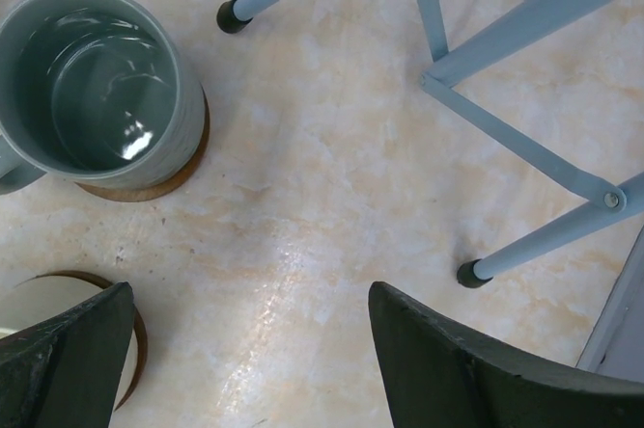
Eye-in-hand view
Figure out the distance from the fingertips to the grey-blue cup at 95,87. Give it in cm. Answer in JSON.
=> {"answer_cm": 19.7}
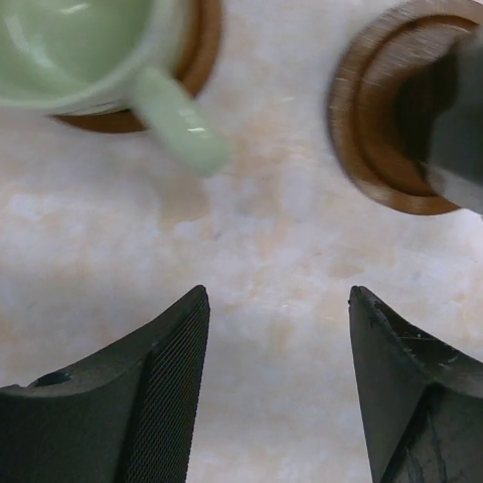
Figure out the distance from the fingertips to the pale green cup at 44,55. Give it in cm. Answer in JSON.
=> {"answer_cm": 16.8}
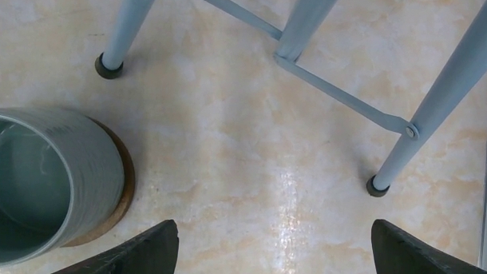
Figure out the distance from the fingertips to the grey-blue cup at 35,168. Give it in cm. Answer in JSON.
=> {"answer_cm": 22.7}
